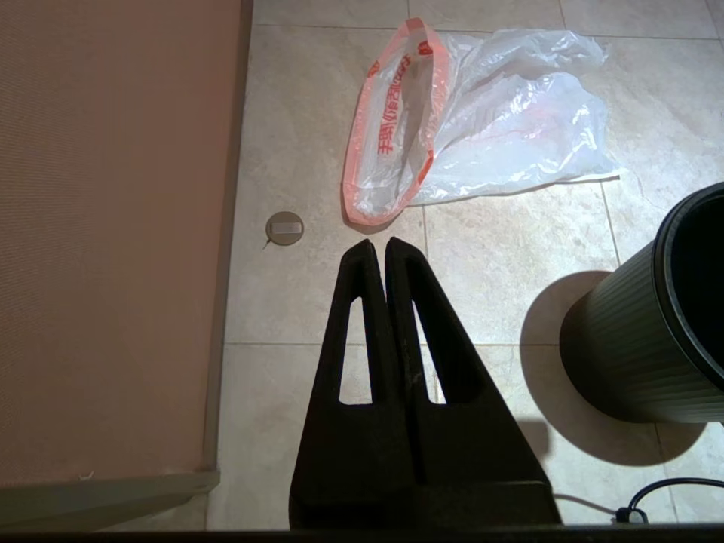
The camera sees the spot at pixel (62,197) at a depth of 30.6cm.
Between the spot at pixel (649,133) and the spot at pixel (630,504), the one closer to the camera is the spot at pixel (630,504).
From where the picture was taken, the spot at pixel (546,381) is about 72.3cm away.
